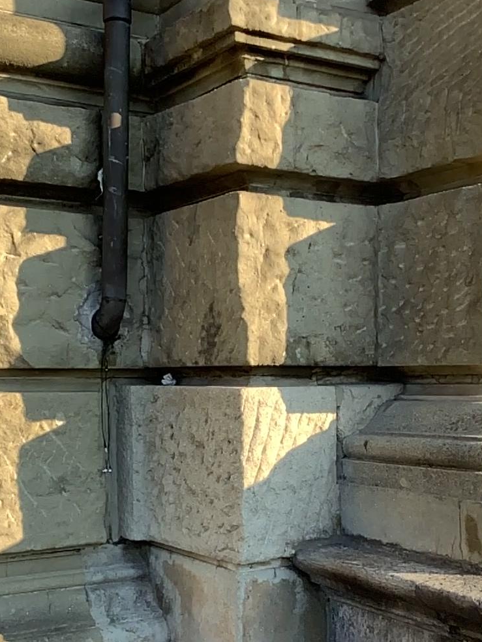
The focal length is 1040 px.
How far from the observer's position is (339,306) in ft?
9.19

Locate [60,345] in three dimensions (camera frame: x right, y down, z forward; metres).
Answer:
(-0.50, 0.07, 2.93)

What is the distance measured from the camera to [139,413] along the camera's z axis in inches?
118

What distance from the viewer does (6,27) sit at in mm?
2917

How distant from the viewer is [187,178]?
2742 millimetres

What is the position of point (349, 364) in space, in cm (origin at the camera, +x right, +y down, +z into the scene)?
(29, 12, 273)

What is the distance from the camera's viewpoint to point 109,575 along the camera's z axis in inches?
116

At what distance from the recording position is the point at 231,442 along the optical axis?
266cm

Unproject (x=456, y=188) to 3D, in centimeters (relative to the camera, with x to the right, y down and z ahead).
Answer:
(54, -33, 262)

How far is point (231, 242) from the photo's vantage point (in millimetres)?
2651

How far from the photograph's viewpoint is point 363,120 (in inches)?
113

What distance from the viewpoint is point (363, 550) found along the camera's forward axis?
2.59m
